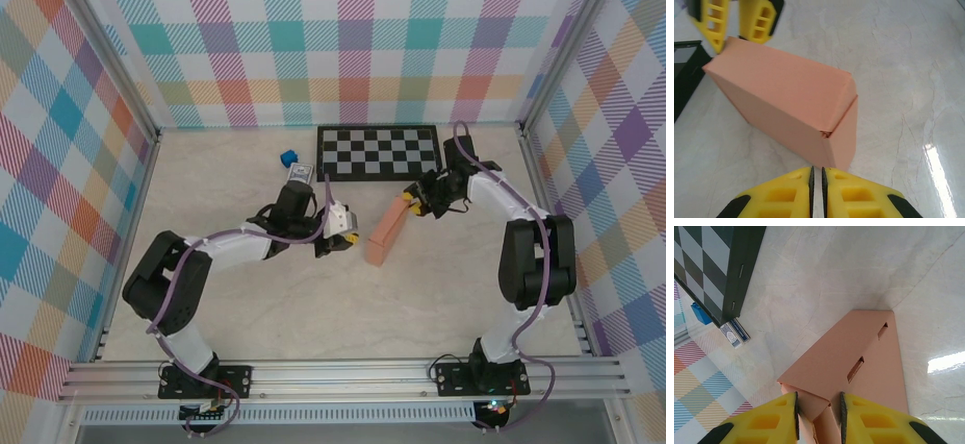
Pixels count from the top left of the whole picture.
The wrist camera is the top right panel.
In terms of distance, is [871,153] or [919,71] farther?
[919,71]

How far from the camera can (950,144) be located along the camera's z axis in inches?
8.00

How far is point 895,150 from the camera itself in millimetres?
207

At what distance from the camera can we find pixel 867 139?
0.720 feet

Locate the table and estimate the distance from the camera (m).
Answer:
(901,68), 0.281 m

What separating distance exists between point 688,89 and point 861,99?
283mm

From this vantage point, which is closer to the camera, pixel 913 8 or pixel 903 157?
pixel 903 157

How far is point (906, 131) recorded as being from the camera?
0.718 feet

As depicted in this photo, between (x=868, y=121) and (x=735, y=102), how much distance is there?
166mm

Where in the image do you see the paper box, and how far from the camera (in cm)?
(787, 105), 12.5 cm

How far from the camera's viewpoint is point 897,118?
0.231m

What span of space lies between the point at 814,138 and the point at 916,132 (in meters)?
0.152

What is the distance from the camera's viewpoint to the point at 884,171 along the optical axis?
0.641 ft

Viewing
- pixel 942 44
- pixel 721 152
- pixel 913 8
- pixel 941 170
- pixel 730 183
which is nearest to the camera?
pixel 941 170

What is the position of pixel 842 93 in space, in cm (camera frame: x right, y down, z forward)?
(1.6, -1.0, 11.3)

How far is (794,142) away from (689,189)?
147 millimetres

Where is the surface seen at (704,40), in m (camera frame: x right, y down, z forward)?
(-0.258, -0.159, 0.406)

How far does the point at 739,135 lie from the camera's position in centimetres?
24.6

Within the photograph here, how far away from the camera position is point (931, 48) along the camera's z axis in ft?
0.980
